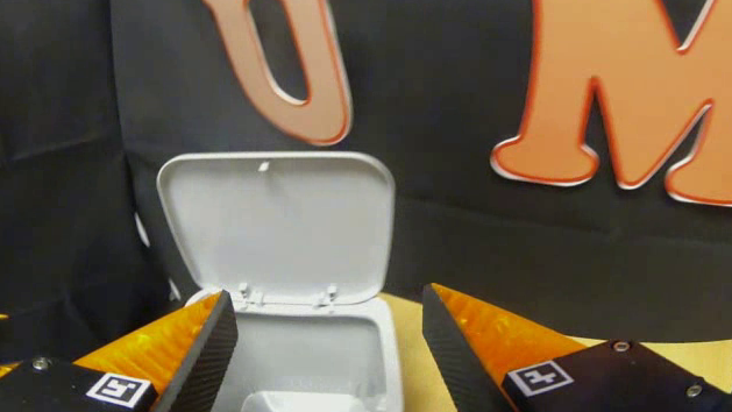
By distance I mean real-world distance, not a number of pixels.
the spot at (279,139) distance from the spot at (585,66): 440 mm.
3D dist the spot at (191,240) to the spot at (528,359): 316 mm.
camera range gap the spot at (585,66) over the spot at (528,359): 209 mm.
the spot at (552,272) depth (from camera): 474 mm.
